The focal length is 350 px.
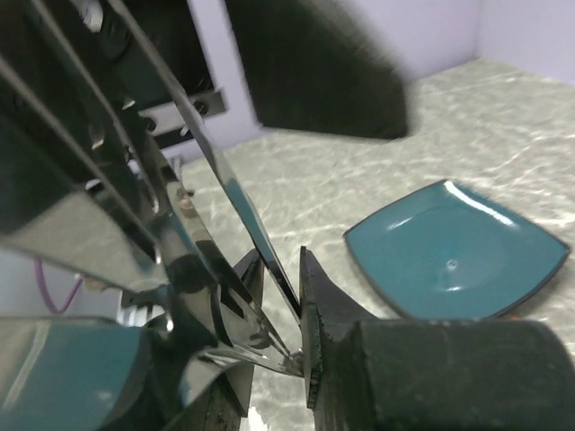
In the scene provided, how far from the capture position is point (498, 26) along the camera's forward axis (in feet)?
2.377

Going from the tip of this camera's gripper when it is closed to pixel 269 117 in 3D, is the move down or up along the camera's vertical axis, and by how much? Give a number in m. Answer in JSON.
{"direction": "up", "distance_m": 0.049}

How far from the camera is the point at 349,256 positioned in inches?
17.10

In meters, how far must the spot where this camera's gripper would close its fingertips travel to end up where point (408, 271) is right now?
0.269

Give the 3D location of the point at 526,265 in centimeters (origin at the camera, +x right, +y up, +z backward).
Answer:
(22.9, -5.1, -34.5)

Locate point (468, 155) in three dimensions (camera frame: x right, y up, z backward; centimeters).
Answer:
(26.2, 8.7, -52.8)

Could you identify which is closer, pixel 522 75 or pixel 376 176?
pixel 376 176

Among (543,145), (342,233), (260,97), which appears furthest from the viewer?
(543,145)

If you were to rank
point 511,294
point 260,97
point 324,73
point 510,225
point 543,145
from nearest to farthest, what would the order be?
point 324,73 → point 260,97 → point 511,294 → point 510,225 → point 543,145

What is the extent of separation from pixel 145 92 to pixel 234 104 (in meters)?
0.623

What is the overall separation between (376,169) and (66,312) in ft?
1.631

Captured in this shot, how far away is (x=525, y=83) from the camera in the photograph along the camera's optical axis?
649 millimetres

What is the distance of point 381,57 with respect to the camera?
0.216ft

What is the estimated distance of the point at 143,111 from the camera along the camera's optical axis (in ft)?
0.415

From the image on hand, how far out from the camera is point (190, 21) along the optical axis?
0.127 meters

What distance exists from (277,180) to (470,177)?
29.6cm

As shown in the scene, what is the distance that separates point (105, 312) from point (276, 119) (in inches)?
18.09

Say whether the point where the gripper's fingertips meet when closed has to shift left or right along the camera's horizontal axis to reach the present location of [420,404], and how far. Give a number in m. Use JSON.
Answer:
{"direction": "right", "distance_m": 0.016}

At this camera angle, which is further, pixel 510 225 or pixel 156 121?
pixel 510 225

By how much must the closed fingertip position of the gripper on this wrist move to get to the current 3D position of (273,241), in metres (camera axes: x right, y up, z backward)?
(-0.023, -0.021, -0.339)

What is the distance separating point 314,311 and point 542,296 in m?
0.347

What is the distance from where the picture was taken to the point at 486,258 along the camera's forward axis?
36.8cm

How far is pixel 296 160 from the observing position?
2.085 ft

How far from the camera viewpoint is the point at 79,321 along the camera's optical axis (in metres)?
0.035

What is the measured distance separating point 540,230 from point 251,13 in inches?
15.31

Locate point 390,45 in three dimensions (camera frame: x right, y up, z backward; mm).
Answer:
(204, 357, -746)

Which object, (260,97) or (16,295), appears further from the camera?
(16,295)
